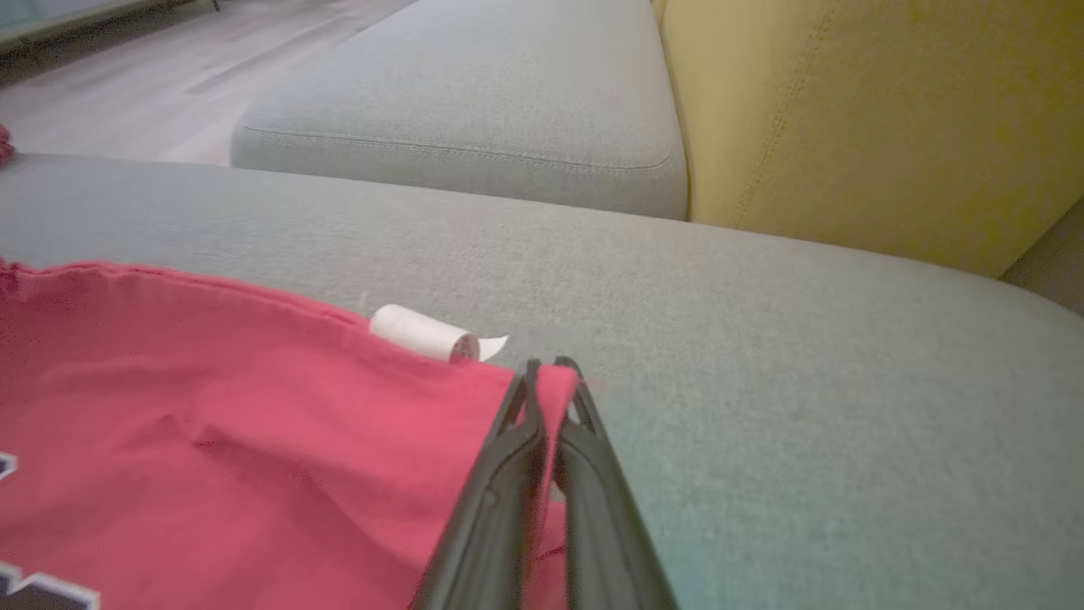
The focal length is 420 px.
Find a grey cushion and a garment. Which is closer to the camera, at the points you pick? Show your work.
Grey cushion: at (491, 96), depth ≈ 48.2 cm
Garment: at (242, 443), depth ≈ 14.9 cm
Compare the depths: 14.9 < 48.2
Closer: garment
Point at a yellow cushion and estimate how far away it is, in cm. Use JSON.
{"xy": [882, 115], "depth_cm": 31.1}
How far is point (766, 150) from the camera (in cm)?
36.7
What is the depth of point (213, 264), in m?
0.226
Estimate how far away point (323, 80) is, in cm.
50.5
